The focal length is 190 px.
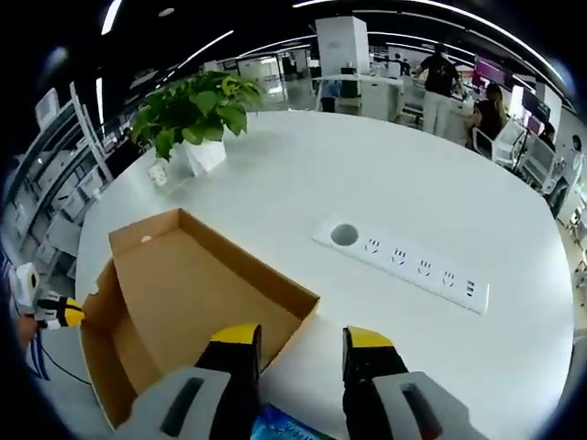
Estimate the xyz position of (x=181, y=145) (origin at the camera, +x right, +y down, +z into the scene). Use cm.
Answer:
(-31.5, -23.9, 39.6)

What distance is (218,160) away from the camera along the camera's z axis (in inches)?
19.94

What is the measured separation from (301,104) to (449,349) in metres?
4.793

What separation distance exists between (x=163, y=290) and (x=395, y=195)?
0.407 m

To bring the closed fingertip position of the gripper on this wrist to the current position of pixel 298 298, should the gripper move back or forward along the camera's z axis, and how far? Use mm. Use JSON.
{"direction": "forward", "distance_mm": 70}

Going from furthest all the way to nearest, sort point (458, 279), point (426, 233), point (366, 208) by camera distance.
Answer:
1. point (366, 208)
2. point (426, 233)
3. point (458, 279)

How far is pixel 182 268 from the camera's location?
237 millimetres

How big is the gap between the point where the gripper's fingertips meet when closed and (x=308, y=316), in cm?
4.4

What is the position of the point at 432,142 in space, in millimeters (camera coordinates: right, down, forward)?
(440, -317, 489)

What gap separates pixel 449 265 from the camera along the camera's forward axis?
225mm

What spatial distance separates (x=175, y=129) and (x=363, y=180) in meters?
0.437

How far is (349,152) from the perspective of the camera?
457mm

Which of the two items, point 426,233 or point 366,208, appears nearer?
point 426,233

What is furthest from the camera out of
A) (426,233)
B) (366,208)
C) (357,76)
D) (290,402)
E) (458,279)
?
(357,76)

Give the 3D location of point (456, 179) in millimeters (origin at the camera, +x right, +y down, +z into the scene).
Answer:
(382, -142, 352)

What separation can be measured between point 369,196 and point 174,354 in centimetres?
36.8

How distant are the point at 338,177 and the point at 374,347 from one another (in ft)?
1.168

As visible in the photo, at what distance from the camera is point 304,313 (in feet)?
0.651

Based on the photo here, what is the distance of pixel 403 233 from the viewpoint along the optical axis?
0.901ft

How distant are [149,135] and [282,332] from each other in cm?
55.2

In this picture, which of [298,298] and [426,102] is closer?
[298,298]

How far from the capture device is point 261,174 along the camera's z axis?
0.433 m

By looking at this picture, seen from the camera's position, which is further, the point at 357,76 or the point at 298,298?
the point at 357,76

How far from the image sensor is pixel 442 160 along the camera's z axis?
40.9 centimetres

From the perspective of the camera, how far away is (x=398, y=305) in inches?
8.13

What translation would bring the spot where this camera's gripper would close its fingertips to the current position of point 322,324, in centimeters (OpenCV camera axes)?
(1.3, 4.6, 8.1)

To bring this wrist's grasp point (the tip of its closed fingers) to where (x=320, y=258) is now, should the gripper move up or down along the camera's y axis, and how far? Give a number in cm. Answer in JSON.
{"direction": "up", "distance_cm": 2.5}
